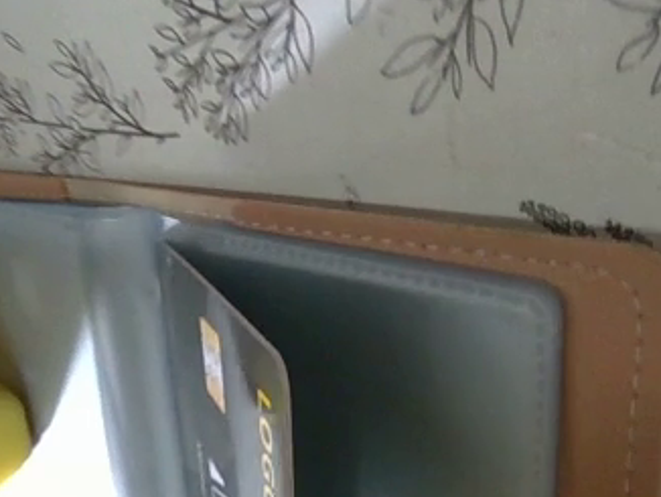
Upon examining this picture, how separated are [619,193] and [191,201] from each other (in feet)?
0.21

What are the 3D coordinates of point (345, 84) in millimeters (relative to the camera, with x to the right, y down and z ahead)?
(2, -20, 100)

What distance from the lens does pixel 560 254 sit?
0.281 feet

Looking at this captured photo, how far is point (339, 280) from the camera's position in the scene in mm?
101

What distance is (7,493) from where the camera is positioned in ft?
0.60

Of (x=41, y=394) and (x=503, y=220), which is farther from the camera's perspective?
(x=41, y=394)

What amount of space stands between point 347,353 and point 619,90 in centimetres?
4.4

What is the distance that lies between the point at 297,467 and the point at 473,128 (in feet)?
0.18

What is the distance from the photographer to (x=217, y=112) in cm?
11.4

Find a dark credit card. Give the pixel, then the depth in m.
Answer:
[230, 431], 0.115 m

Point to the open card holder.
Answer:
(613,416)

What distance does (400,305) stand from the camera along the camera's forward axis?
0.10m

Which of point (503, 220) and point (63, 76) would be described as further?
point (63, 76)

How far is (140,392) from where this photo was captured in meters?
0.14

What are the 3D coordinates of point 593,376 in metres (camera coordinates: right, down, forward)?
(0.028, 0.014, 0.084)

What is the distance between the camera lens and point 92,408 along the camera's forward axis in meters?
0.14

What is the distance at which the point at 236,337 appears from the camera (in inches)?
4.11
